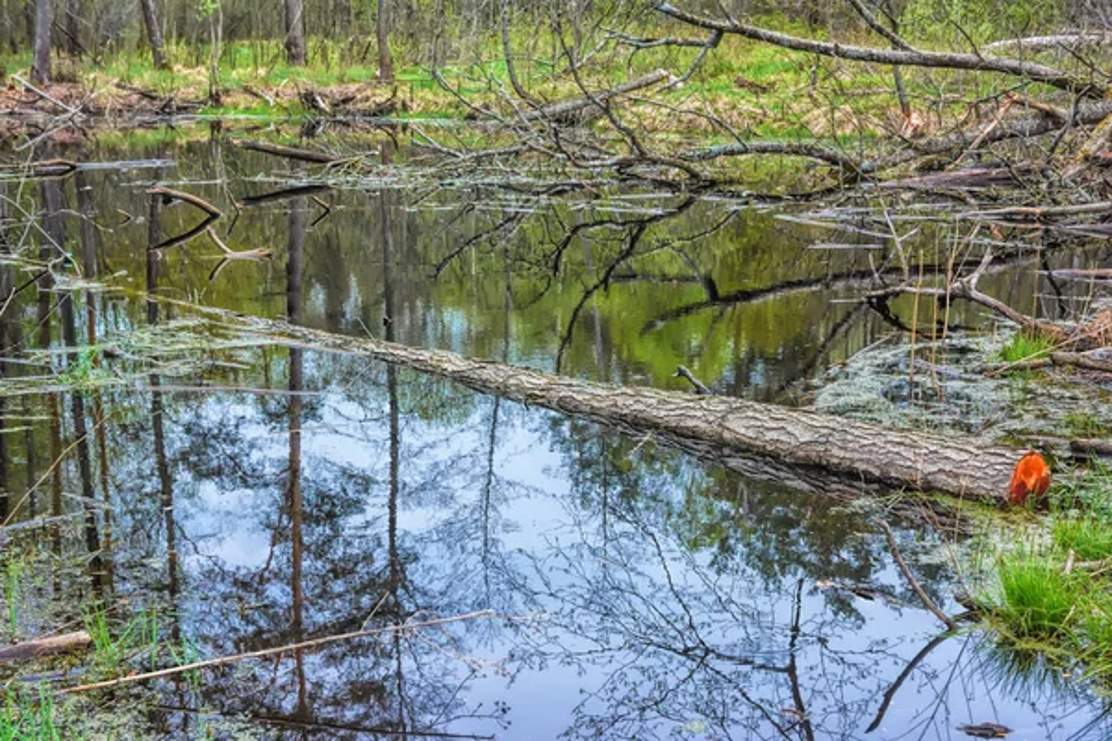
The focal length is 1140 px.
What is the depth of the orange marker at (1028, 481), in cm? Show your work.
Edge pixels: (1025, 452), (1024, 502)
Actual span across the line of sight ≈ 17.9 cm
Apparent span = √((1025 − 1024)² + (502 − 452)²) = 50 px
Depth = focal length × actual span / apparent span = 1140 × 17.9 / 50 = 408.1 cm
